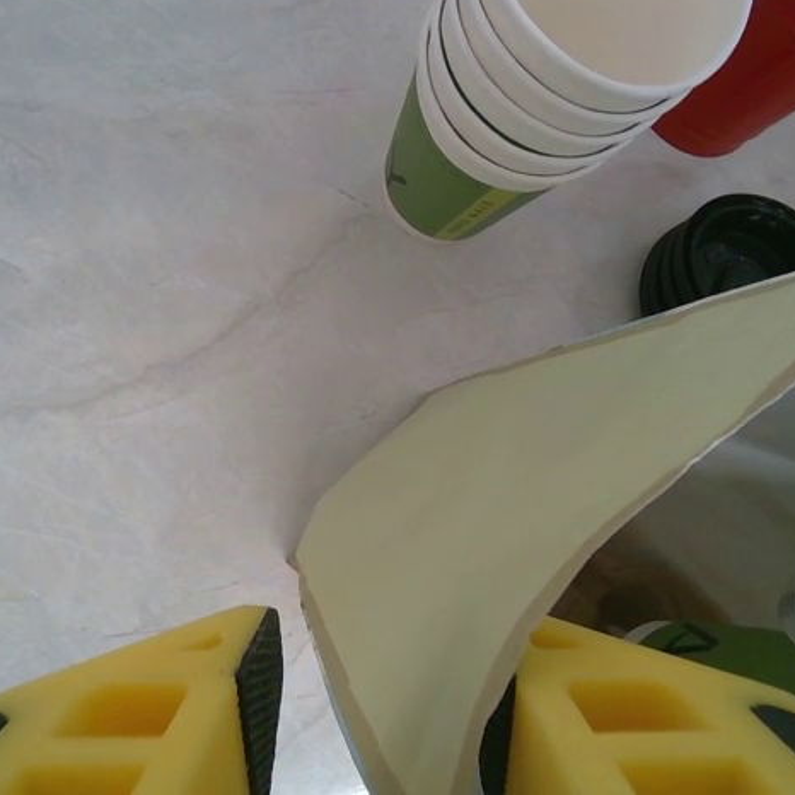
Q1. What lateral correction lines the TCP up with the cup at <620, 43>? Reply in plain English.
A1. Looks like 7.1 centimeters right.

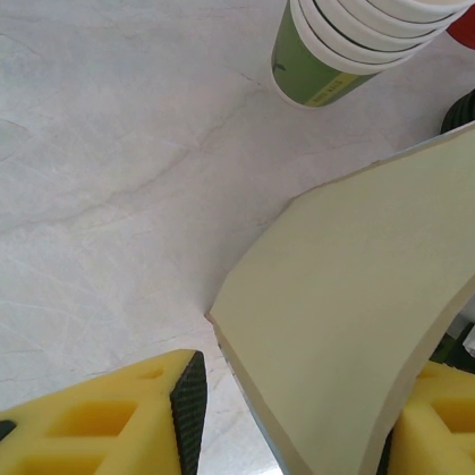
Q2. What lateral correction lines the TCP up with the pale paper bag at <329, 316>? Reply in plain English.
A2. Looks like 1.2 centimeters right.

